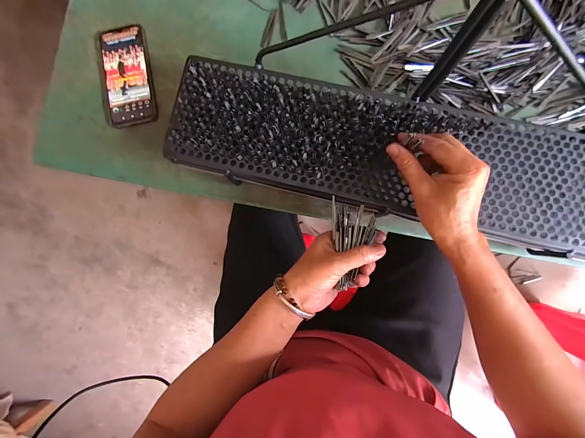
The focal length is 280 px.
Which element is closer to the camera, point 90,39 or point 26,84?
point 90,39

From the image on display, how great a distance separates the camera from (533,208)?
0.33 m

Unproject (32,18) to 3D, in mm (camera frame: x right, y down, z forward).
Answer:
(-1146, -886, 1216)

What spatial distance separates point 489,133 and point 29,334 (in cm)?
175.1

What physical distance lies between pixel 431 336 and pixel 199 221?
91.0 centimetres

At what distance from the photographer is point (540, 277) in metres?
0.97

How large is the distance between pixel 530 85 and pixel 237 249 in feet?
1.72

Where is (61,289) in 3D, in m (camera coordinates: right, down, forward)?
(-0.971, 0.296, 1.161)

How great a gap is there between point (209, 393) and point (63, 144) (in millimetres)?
453

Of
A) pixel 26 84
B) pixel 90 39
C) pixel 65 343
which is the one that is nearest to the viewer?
pixel 90 39

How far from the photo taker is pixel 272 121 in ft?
1.15

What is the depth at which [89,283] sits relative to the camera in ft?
3.68

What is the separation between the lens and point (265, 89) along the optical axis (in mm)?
354

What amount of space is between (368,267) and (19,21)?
177.1 cm

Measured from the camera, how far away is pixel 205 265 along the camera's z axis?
3.495ft

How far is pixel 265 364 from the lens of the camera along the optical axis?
0.31 m

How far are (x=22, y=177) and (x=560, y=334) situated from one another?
2.06 meters

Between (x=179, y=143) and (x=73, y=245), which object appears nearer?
(x=179, y=143)

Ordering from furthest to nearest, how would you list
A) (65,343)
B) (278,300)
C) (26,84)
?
(26,84)
(65,343)
(278,300)

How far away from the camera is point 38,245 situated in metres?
1.09

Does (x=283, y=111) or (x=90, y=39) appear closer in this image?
(x=283, y=111)

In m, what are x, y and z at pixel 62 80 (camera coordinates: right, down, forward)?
(-0.380, -0.229, 0.455)

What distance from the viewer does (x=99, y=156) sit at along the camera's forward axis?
445mm
